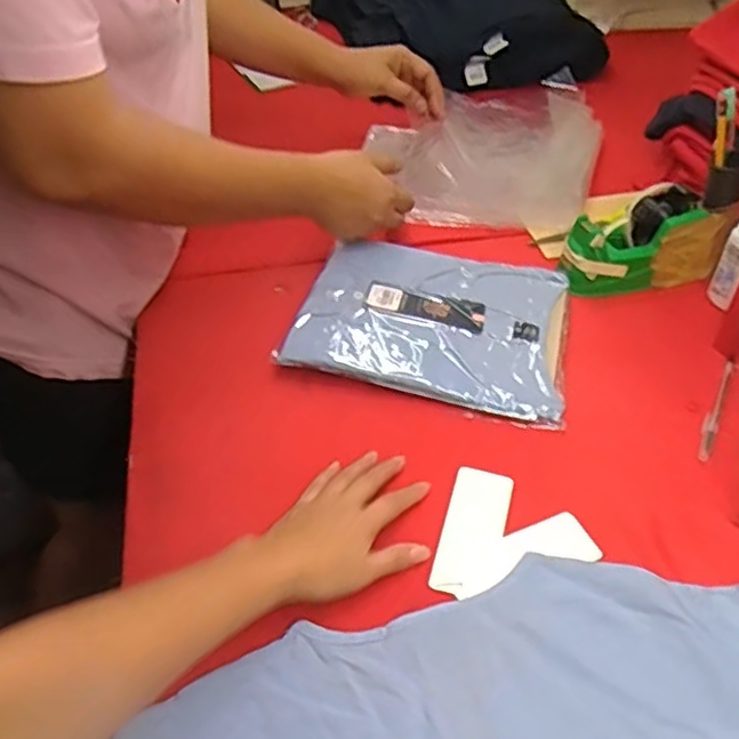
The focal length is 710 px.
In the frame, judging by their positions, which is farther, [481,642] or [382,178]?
[382,178]

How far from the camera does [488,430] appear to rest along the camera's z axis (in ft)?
2.12

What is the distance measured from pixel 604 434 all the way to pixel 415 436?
0.17 meters

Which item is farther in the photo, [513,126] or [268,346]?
[513,126]

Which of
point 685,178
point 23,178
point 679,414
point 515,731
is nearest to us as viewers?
point 515,731

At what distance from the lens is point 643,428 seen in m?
0.65

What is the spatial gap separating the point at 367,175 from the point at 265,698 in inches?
19.92

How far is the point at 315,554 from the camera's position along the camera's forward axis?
491 mm

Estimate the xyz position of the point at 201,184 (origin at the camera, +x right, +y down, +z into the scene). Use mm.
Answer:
(-157, -172, 668)

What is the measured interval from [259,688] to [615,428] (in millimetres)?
379

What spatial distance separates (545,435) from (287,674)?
1.002 ft

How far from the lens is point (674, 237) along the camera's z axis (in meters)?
0.77

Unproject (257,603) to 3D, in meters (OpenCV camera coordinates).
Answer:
(-0.072, 0.150, 0.448)

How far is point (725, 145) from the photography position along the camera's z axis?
2.455 ft

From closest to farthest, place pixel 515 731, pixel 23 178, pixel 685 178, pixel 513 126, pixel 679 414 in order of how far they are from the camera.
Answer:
pixel 515 731, pixel 23 178, pixel 679 414, pixel 685 178, pixel 513 126

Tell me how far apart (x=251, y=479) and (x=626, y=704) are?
336mm

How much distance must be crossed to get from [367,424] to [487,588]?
7.64 inches

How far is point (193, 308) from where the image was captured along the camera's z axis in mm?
730

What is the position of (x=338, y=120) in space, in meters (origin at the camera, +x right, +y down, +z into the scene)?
(-0.052, -0.413, 1.208)

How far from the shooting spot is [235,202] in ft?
2.32

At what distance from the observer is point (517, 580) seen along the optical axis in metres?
0.53

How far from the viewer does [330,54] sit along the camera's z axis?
92.1cm

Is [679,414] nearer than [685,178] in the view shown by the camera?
Yes
